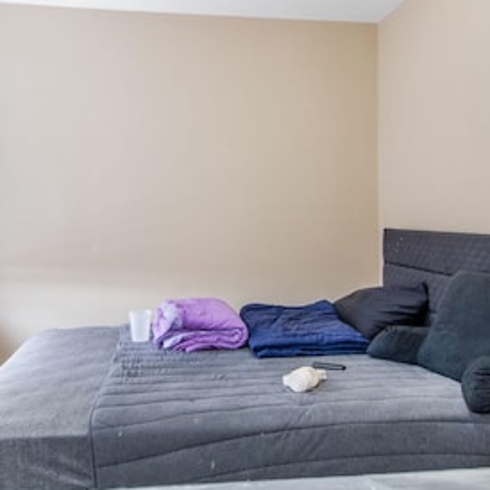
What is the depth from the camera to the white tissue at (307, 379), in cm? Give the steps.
Opposite edges: (283, 386), (326, 371)
True span parallel to the image plane ~ 17.2 cm
Span in the image = sqrt((326 - 283)**2 + (386 - 371)**2) = 46 px
Focal length ~ 480 px
Distance from the camera = focal length * true span / span in the image = 480 * 17.2 / 46 = 179.5 cm
